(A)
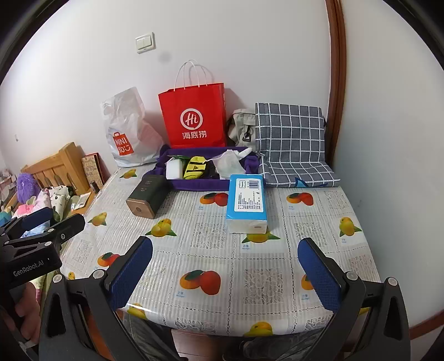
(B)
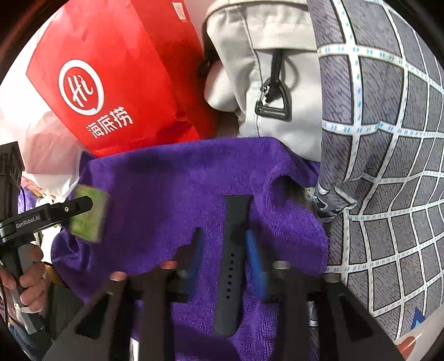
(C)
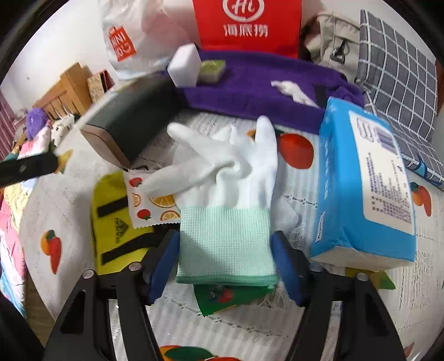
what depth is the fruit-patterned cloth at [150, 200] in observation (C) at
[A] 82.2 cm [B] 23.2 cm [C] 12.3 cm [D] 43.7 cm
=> [C]
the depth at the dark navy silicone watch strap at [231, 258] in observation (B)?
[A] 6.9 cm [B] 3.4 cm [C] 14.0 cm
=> [C]
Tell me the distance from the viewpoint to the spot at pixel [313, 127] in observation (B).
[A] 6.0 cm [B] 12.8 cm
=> [B]
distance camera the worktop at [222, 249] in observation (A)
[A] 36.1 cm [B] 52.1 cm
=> [A]
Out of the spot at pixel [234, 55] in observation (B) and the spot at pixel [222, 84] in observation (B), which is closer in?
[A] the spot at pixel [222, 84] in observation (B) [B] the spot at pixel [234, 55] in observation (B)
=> [B]
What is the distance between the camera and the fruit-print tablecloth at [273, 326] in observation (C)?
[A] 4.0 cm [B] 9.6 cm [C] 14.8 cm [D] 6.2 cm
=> [B]
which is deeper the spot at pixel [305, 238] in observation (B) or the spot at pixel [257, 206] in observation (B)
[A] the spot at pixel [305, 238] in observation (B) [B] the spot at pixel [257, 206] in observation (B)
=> [B]
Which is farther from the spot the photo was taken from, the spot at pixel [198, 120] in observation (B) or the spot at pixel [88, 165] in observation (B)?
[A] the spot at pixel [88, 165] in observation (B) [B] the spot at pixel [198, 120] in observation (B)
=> [A]
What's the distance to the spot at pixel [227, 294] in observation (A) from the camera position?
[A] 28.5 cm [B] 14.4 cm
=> [A]
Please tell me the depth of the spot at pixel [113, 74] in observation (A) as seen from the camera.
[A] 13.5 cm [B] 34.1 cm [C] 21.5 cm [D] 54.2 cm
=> [D]
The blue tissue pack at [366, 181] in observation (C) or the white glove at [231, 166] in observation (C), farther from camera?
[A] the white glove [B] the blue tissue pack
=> [A]
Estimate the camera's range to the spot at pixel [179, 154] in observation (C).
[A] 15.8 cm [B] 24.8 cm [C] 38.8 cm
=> [A]
